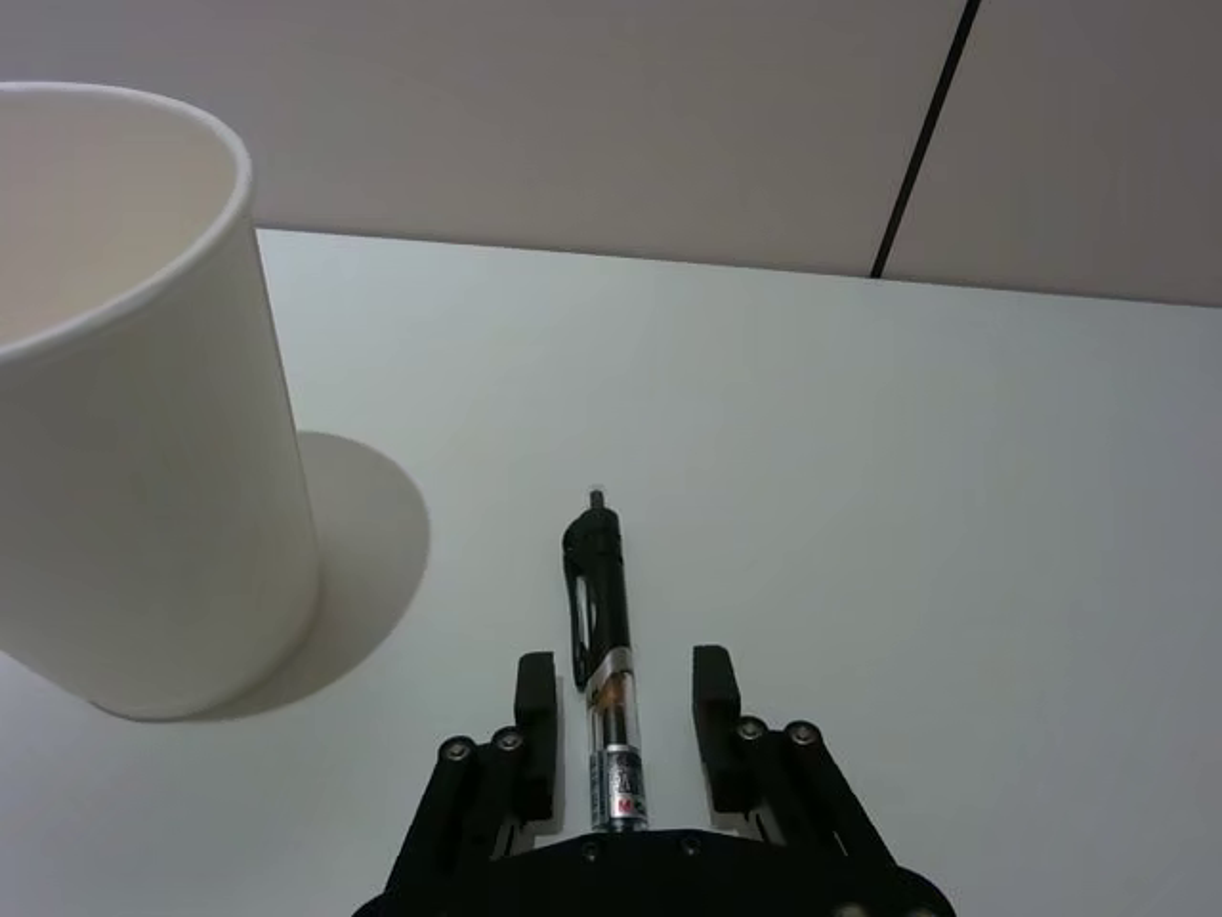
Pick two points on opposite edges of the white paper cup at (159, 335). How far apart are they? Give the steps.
True span ≈ 14.2 cm
Endpoints: (159, 96), (159, 717)
Span in pixels = 717 − 96 = 621 px
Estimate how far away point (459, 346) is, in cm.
28.5
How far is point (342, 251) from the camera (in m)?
0.314
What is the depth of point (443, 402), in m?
0.267
